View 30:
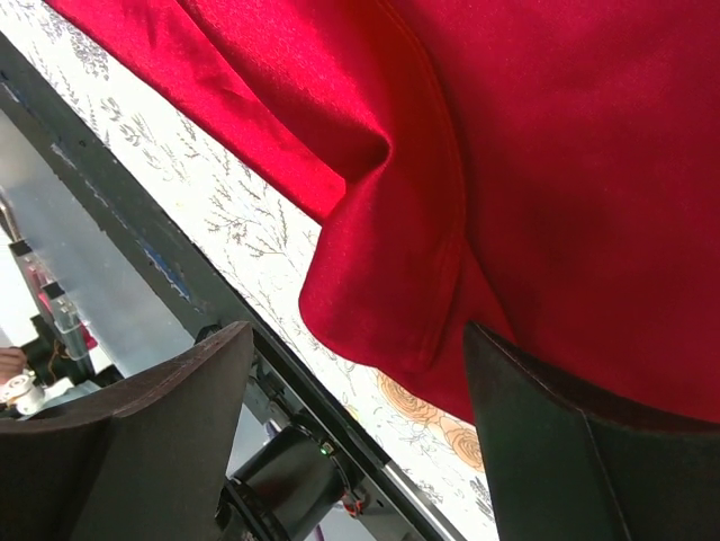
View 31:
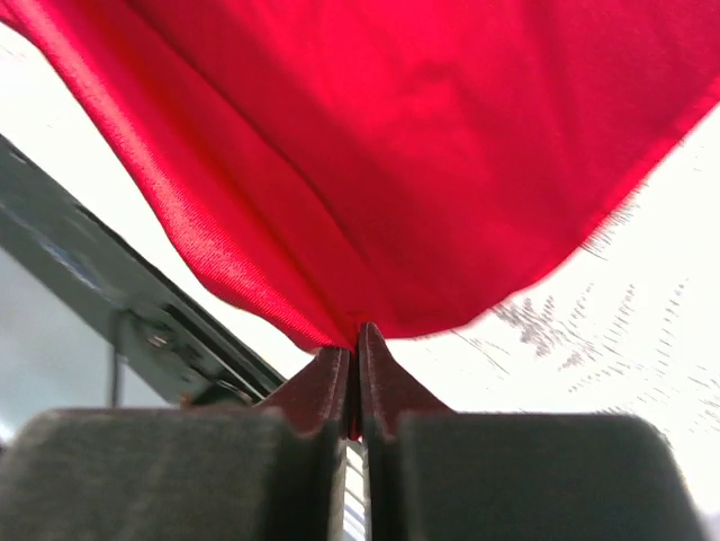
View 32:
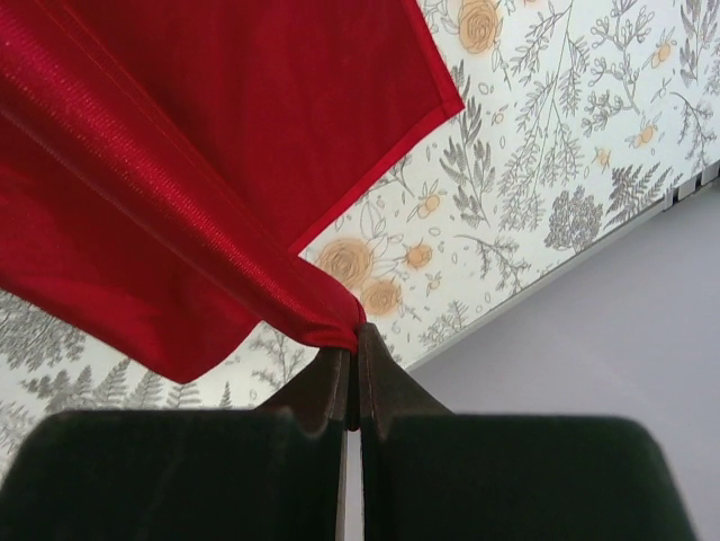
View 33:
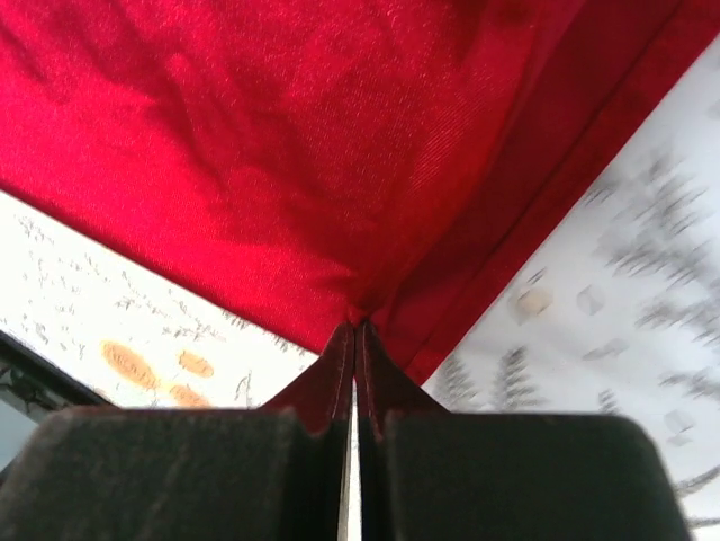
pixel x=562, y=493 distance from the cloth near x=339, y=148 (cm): 10.1
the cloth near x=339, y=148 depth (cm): 11.7
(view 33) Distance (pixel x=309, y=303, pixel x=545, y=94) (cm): 9.9
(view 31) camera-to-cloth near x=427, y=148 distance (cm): 21.7
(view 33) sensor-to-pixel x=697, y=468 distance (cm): 13.8
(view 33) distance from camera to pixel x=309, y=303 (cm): 15.7
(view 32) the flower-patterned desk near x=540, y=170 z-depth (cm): 31.4
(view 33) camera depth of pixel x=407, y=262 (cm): 12.9
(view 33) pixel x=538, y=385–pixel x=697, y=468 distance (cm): 5.6
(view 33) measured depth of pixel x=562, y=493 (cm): 3.0
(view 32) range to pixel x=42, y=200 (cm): 19.0
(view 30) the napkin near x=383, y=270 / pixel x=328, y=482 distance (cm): 20.0
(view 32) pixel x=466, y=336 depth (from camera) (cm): 38.9
